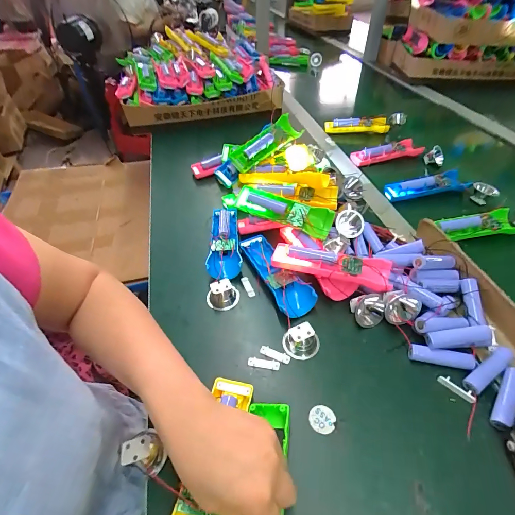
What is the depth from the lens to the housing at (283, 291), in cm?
45.7
